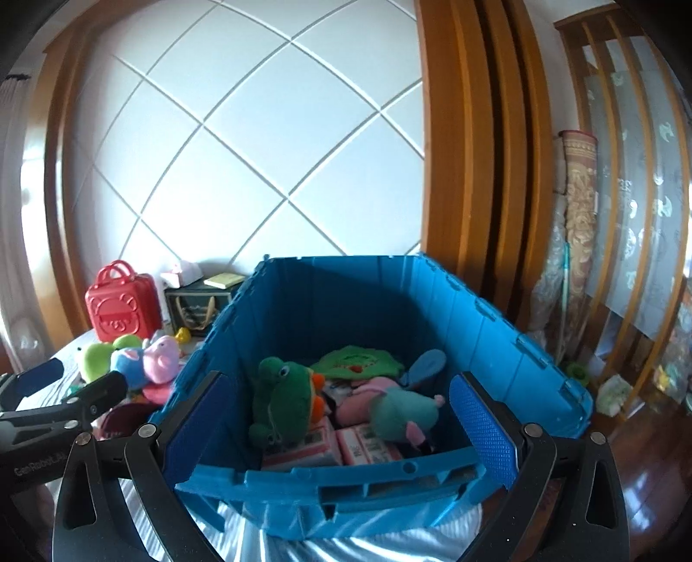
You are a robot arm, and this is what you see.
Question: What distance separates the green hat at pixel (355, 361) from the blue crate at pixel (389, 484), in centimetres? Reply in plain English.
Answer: Close to 40.4 cm.

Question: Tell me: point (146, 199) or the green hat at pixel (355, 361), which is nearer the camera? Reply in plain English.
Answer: The closer one is the green hat at pixel (355, 361).

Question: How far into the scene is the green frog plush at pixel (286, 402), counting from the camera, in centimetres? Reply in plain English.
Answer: I'd say 34.0 cm.

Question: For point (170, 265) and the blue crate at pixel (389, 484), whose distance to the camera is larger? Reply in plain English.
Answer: It's point (170, 265).

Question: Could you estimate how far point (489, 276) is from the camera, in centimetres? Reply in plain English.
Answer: 83.4 cm from the camera.

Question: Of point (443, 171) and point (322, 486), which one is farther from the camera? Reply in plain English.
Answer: Point (443, 171) is the farther one.

